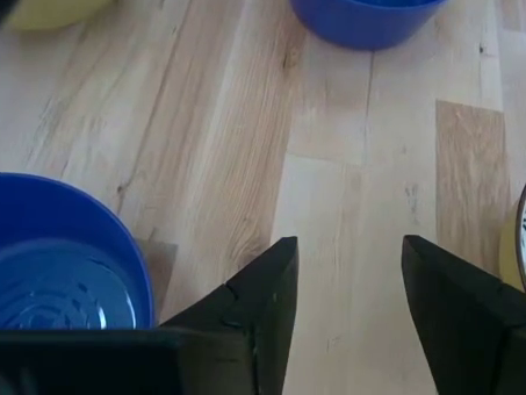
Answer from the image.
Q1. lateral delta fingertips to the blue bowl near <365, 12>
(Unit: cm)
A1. The sideways correction needed to align the end effector with the blue bowl near <365, 12> is 1.4 cm right.

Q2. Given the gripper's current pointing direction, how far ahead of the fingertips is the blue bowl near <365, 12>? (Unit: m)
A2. The blue bowl near <365, 12> lies ahead of the gripper tips, along the gripper axis, by 0.132 m.

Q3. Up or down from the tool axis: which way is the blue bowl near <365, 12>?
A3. In gripper coordinates, the vertical direction toward the blue bowl near <365, 12> is up.

